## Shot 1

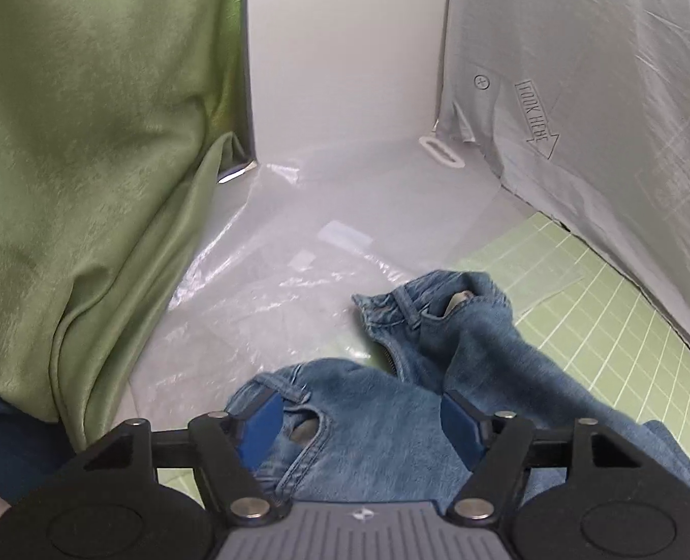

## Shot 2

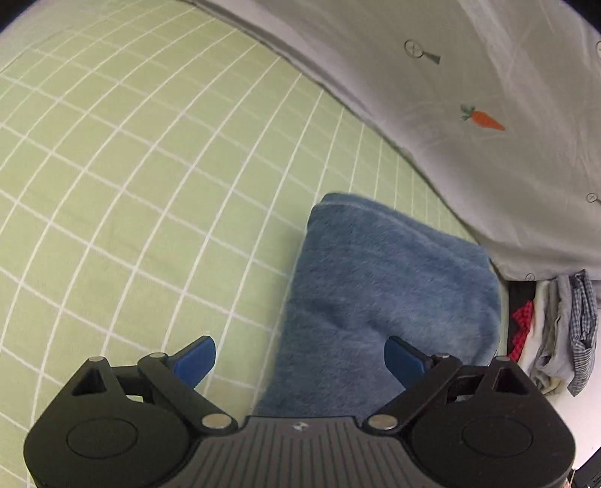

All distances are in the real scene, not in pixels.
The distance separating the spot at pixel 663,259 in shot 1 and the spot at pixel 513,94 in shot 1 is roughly 360 millimeters.
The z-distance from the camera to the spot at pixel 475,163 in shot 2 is 376 millimeters.
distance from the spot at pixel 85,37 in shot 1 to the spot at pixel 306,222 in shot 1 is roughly 313 millimeters
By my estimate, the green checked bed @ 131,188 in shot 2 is 184 millimeters from the camera.
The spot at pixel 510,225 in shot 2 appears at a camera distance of 435 millimeters.
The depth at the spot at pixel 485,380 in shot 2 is 68 millimeters.
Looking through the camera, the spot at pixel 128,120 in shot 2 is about 194 millimeters away.
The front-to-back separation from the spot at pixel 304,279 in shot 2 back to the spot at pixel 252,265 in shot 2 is 31 millimeters.
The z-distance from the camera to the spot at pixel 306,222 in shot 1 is 438 millimeters.
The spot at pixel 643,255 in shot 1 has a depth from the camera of 467 millimeters.
